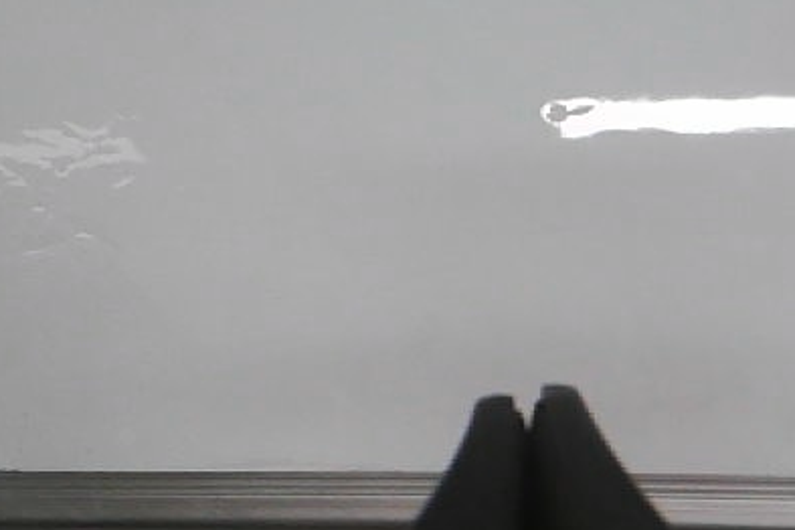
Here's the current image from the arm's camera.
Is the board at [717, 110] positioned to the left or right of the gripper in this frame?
Right.
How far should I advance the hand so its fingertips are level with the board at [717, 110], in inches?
9.1 in.
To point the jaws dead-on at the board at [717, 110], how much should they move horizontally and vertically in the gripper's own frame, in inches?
Right by 2.6 in and down by 0.8 in.
